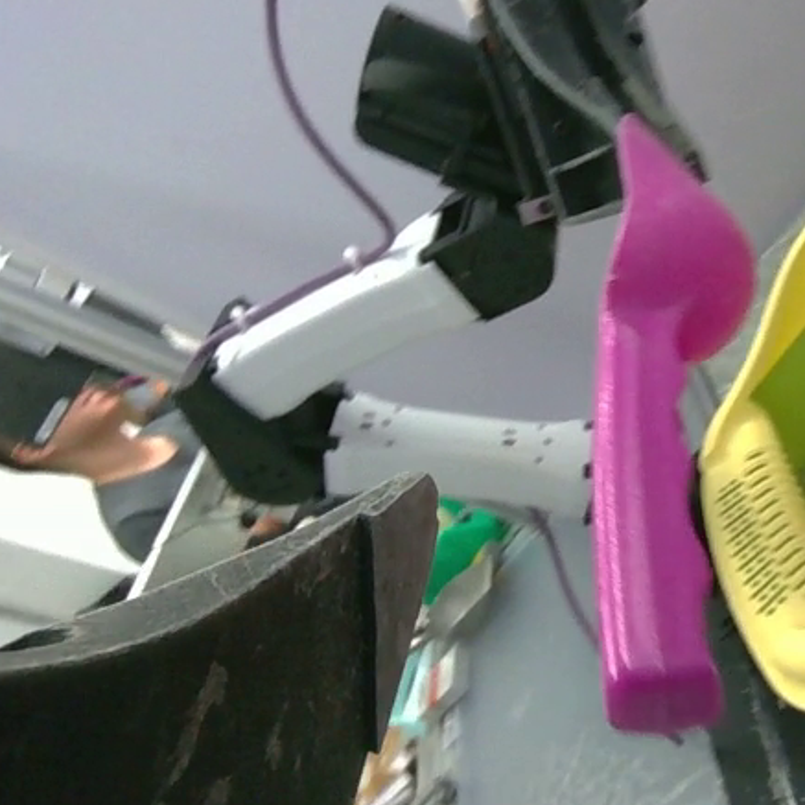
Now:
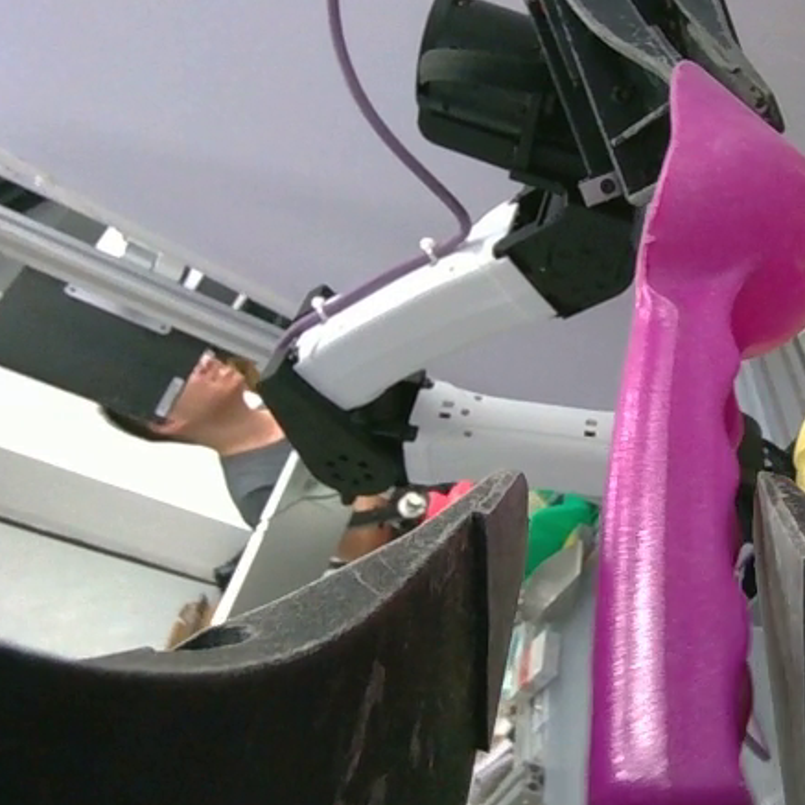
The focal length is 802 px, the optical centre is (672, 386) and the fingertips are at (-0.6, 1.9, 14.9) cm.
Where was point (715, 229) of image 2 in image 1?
[664, 272]
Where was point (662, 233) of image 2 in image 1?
[623, 272]
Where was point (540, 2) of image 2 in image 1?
[489, 42]
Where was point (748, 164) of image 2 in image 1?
[689, 219]
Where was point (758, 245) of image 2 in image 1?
[695, 286]
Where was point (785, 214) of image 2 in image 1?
[716, 261]
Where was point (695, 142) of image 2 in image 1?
[647, 198]
